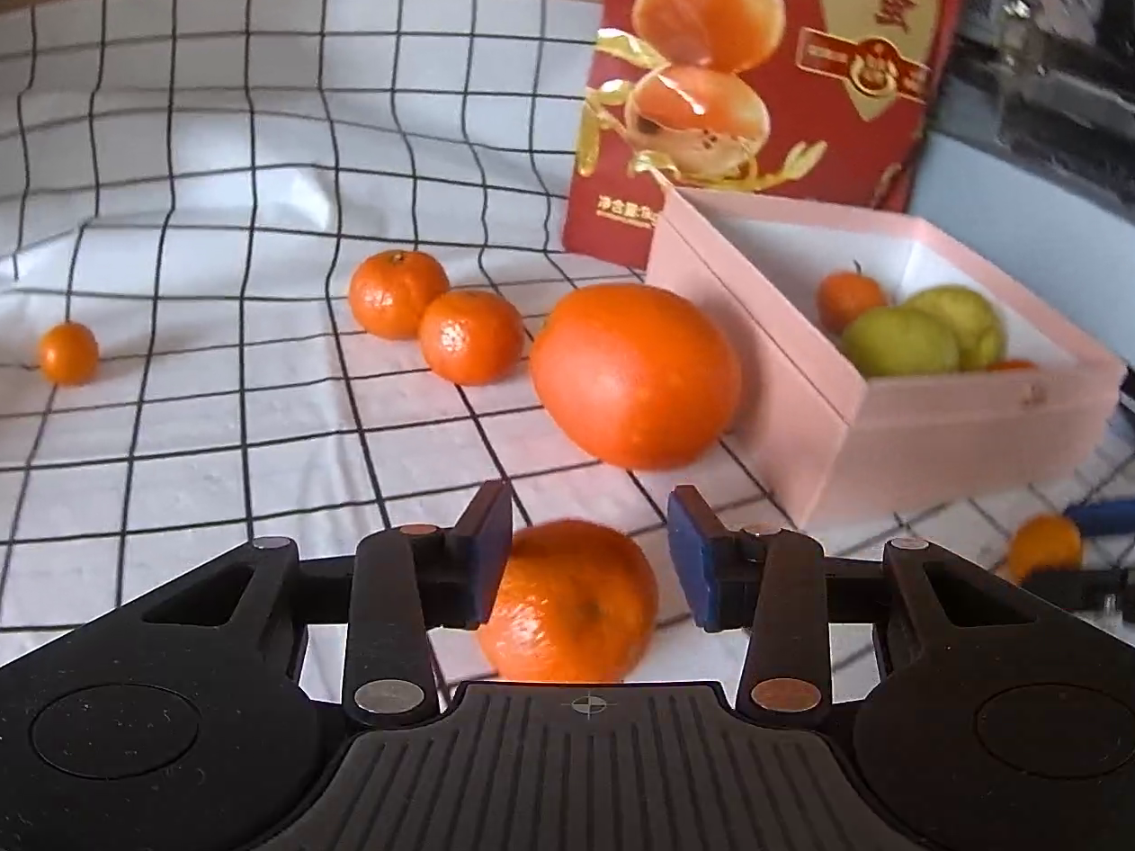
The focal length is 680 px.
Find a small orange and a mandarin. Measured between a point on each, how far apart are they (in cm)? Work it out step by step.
Small orange: pixel (472, 331), depth: about 27.7 cm
Mandarin: pixel (392, 286), depth: about 29.8 cm
Difference in the image plane: about 4.6 cm
Depth difference = 29.8 - 27.7 = 2.1 cm
Distance = sqrt(difference in the image plane^2 + depth difference^2) = sqrt(4.6^2 + 2.1^2) = 5.1 cm
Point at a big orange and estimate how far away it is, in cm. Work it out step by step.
Position in the image: (637, 375)
Edge pixels: (544, 325), (727, 426)
Apparent span = sqrt((727 - 544)^2 + (426 - 325)^2) = 209 px
Real span: about 7.7 cm
Distance = focal length * real span / apparent span = 680 * 7.7 / 209 = 25.1 cm
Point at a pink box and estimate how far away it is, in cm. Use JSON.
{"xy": [836, 444], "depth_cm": 22.2}
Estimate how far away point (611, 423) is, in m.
0.231
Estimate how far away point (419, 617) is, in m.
0.073
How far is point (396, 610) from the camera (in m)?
0.074
